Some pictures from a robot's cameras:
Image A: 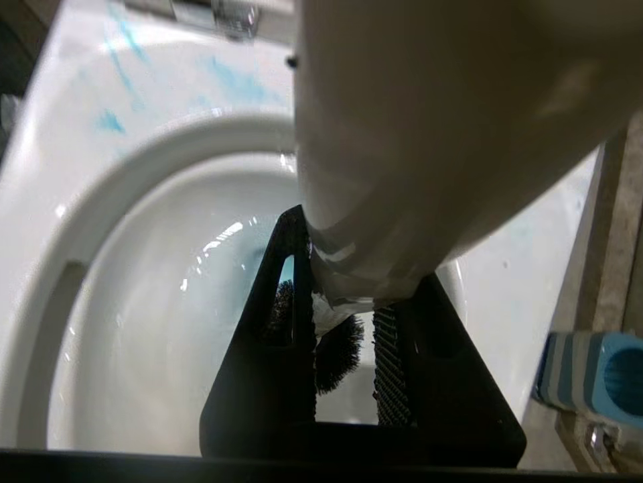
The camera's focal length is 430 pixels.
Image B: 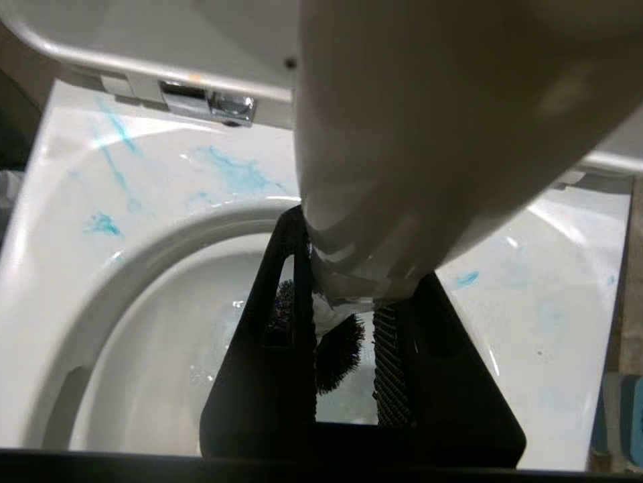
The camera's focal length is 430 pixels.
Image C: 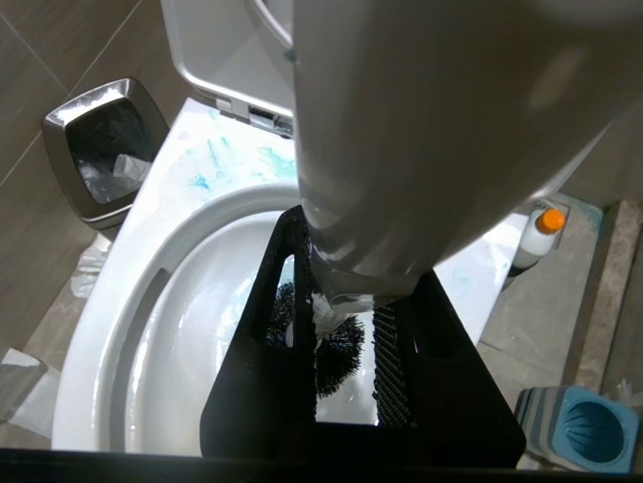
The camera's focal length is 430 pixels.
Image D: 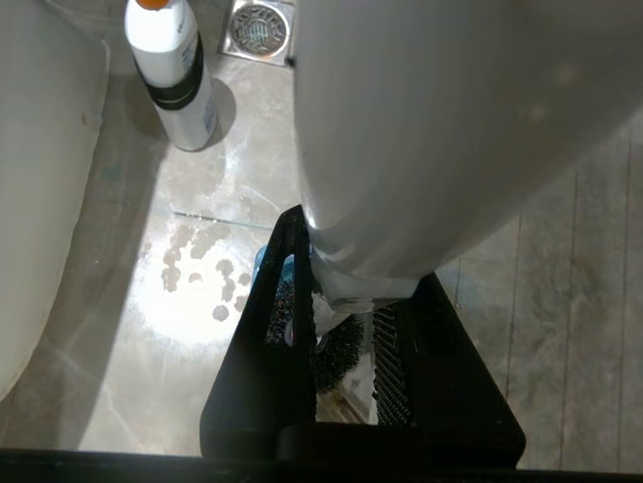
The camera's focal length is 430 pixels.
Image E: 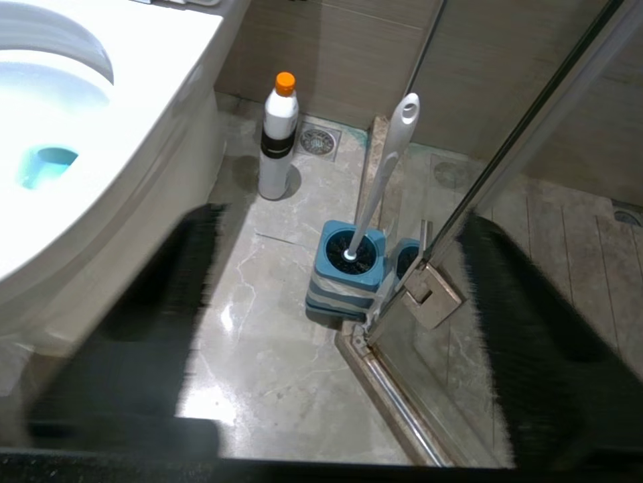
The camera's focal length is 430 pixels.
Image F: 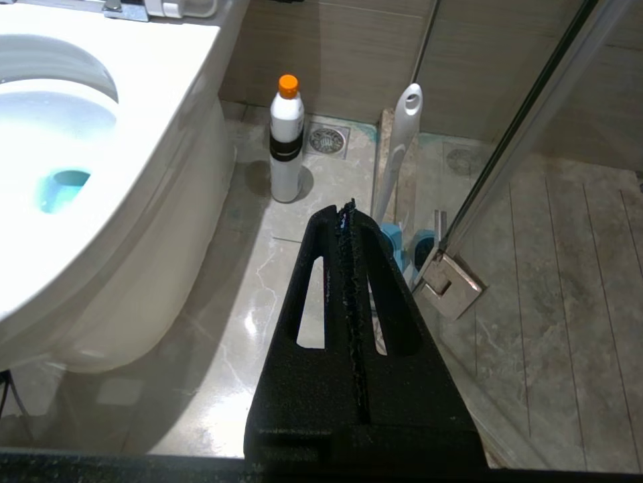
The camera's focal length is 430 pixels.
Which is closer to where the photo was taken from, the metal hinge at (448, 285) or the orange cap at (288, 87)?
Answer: metal hinge
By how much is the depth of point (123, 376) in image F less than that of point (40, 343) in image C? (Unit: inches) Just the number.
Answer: 5.6
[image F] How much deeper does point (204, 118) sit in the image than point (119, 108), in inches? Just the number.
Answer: 3.6
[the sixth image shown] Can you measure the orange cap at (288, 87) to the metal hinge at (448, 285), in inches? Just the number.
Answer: 16.5
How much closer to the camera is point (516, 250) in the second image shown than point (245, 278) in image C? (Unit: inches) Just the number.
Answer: 11.2
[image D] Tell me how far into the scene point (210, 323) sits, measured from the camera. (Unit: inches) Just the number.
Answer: 21.5
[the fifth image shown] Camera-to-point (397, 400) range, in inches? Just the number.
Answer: 26.4
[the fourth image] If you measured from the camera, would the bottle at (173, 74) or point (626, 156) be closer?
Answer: bottle at (173, 74)
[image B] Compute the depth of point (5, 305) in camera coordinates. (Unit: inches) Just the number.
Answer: 10.0
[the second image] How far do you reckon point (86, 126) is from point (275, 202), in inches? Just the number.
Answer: 5.5
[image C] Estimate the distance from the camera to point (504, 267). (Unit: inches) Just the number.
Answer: 17.4
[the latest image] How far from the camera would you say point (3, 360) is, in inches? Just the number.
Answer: 14.7
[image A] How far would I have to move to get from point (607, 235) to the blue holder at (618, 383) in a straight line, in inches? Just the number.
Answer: 9.7
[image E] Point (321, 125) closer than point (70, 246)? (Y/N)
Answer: N.
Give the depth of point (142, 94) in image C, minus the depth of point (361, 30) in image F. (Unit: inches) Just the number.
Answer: -6.8
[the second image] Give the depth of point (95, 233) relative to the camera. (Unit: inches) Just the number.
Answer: 10.5
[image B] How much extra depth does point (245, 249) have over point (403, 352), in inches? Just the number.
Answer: 9.6
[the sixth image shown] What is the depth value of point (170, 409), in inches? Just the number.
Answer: 26.3
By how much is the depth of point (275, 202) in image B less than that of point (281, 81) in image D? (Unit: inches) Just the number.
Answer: 12.8
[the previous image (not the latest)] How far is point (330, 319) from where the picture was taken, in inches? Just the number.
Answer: 30.7
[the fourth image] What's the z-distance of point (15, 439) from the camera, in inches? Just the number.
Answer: 19.3
